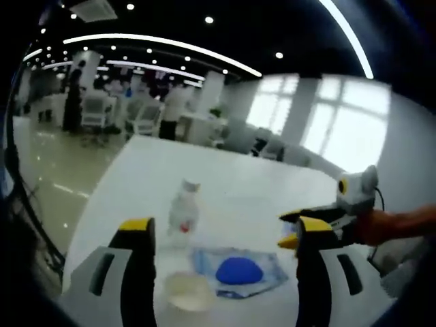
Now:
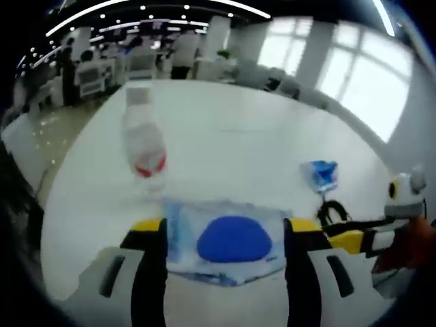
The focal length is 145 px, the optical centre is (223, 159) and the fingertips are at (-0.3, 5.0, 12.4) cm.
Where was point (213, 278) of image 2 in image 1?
[228, 293]
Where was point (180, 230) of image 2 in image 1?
[205, 266]
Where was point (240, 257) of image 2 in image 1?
[244, 281]
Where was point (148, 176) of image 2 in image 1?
[186, 231]
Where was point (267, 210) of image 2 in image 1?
[259, 253]
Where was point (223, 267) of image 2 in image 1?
[234, 287]
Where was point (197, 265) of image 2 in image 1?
[218, 286]
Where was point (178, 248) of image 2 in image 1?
[205, 277]
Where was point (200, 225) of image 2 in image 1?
[217, 263]
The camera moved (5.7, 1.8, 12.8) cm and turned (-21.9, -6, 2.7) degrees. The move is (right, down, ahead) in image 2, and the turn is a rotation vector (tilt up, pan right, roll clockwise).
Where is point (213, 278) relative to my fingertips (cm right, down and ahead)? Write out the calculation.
Match in image 1: (228, 293)
Lens distortion: too large to triangulate
Depth by eye ≈ 13.8 cm
Right of the camera ≈ -1.3 cm
Down from the camera ≈ 15.2 cm
From the fingertips = (right, down, depth) − fingertips = (-1.3, 15.2, 13.8) − (-0.3, 5.0, 12.4) = (-1.0, 10.2, 1.4) cm
Is that point where the fingertips would close? no
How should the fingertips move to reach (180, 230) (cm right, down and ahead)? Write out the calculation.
Match in image 1: (205, 266)
Lens distortion: noticeable, but triangulation still works here
With the camera's turn undone = (205, 266) rotated by (21.9, 6, -2.7) degrees = (225, 196)
Parallax in x = 225 − 180 = 45 px
Pixels from centre = 225 − 223 = 2 px
Depth = (focal length × move right − pixels from centre × move ahead) / parallax = (145 × 5.7 − 2 × 12.8) / 45 = (826.5 − 25.6) / 45 = 800.9 / 45 = 17.8 cm
Right of the camera ≈ -6.0 cm
Down from the camera ≈ 9.8 cm
From the fingertips = (right, down, depth) − fingertips = (-6.0, 9.8, 17.8) − (-0.3, 5.0, 12.4) = (-5.7, 4.8, 5.4) cm
Is that point where the fingertips would close? no
